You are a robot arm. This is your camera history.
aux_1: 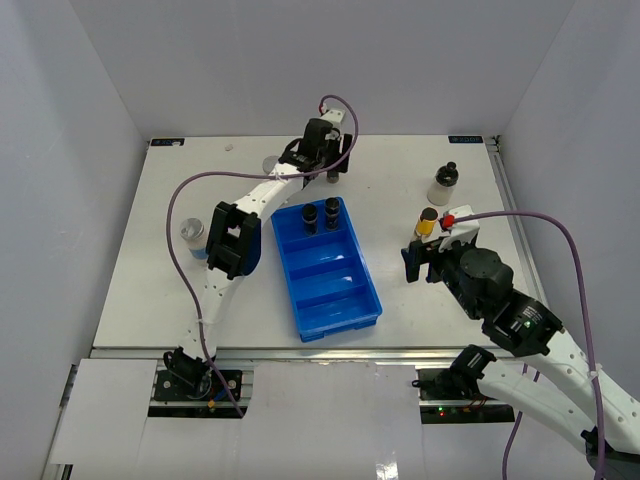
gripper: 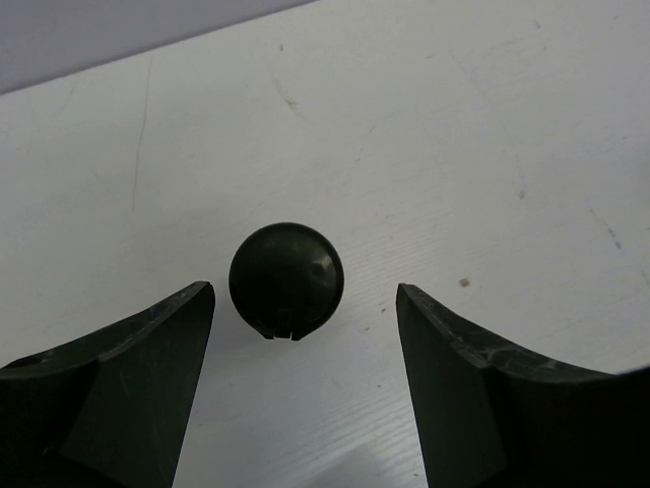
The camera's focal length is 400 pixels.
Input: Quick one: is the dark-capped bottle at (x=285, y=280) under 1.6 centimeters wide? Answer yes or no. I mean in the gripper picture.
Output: no
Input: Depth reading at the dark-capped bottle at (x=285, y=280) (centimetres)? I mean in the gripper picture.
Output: ~13.7 centimeters
